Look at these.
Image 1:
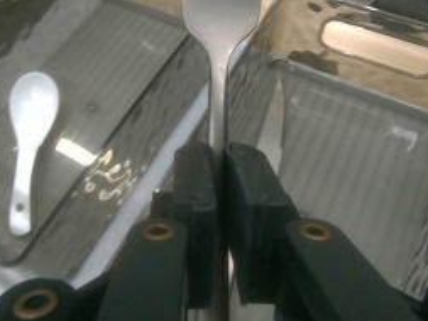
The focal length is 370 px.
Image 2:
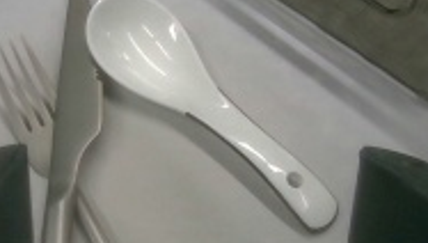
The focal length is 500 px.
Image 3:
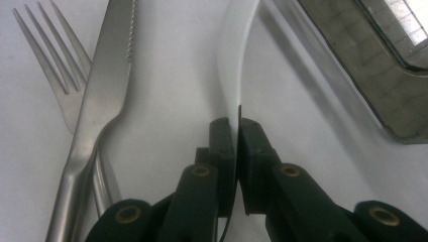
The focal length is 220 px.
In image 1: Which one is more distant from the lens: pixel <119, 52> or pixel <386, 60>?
Pixel <119, 52>
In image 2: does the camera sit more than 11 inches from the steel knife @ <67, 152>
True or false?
False
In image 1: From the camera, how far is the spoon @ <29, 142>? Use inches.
11.1 inches
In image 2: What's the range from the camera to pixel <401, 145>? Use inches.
8.4 inches
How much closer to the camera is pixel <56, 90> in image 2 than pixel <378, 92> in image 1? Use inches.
3.6 inches
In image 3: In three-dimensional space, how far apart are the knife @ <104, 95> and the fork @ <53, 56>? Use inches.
1.7 inches
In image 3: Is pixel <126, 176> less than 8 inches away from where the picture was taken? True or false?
True
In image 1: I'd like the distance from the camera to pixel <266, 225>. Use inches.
2.9 inches
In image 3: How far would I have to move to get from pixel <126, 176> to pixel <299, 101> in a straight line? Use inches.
3.9 inches
